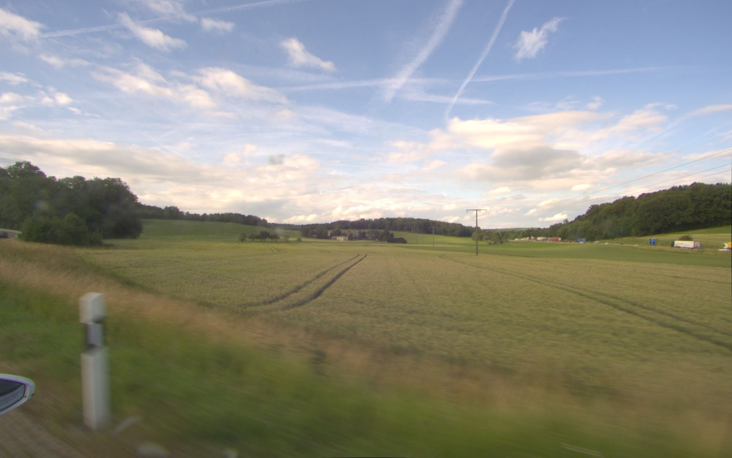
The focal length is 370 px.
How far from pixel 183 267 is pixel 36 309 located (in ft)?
101

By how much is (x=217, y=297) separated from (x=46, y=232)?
65.6 meters

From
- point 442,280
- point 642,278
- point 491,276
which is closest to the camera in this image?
point 442,280

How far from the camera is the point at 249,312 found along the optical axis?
65.8ft

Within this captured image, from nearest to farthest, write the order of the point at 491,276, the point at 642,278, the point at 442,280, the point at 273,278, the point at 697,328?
1. the point at 697,328
2. the point at 273,278
3. the point at 442,280
4. the point at 491,276
5. the point at 642,278

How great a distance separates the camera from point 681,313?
2229 cm

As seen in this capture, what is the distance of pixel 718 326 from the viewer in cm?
1920

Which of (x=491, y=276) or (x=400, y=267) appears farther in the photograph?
(x=400, y=267)

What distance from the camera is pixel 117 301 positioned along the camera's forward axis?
7.04 metres

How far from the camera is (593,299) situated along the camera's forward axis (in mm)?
27115

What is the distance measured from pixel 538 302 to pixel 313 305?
14.4 meters

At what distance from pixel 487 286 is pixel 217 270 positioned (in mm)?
24637

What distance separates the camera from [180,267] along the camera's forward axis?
37044 millimetres

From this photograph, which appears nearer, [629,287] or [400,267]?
[629,287]

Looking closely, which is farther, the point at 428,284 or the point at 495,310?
the point at 428,284

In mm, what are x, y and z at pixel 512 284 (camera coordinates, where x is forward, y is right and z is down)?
(32461, 12716, 4047)

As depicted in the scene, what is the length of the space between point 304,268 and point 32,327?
118ft

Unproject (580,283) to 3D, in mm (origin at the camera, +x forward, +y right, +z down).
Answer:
(36580, 20929, 4421)

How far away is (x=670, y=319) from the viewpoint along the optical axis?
20780 mm

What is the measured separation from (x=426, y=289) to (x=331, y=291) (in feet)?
23.7

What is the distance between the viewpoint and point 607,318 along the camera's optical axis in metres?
20.5

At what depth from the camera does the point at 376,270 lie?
42778mm

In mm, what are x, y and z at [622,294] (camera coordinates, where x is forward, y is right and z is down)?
(28051, 19195, 4247)
